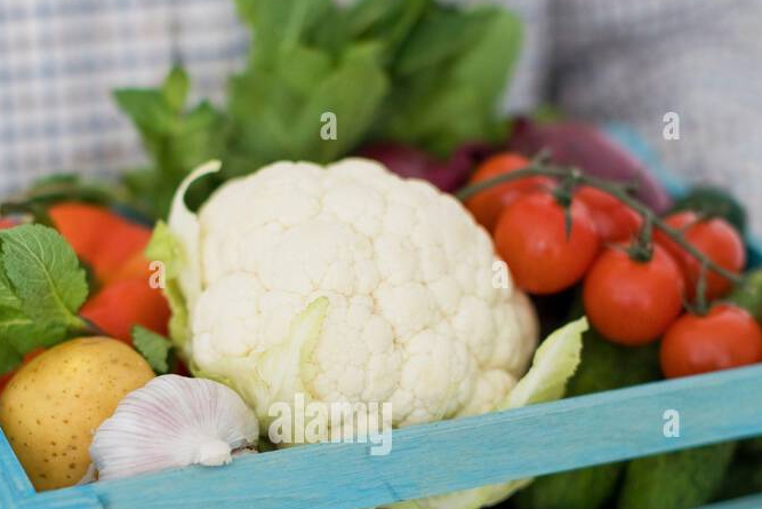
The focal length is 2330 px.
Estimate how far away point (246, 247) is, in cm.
78.8
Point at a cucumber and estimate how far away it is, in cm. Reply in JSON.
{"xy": [601, 479], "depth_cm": 81.9}
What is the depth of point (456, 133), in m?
0.933
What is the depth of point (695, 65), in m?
1.080
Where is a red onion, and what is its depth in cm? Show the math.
Pixel: (587, 154)
Edges: (514, 124), (670, 195)
Apparent size = √((670 − 514)² + (195 − 124)²) = 171 px
Actual size ≈ 6.7 cm
Distance from the camera = focal length × actual size ÷ apparent size = 2330 × 6.7 ÷ 171 = 91.3 cm
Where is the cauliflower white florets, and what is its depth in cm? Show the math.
Pixel: (350, 293)
Edges: (183, 248), (534, 343)
Apparent size = √((534 − 183)² + (343 − 248)²) = 364 px
Actual size ≈ 12.2 cm
Distance from the camera = focal length × actual size ÷ apparent size = 2330 × 12.2 ÷ 364 = 78.1 cm
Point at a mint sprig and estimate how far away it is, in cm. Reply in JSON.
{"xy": [9, 305], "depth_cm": 77.1}
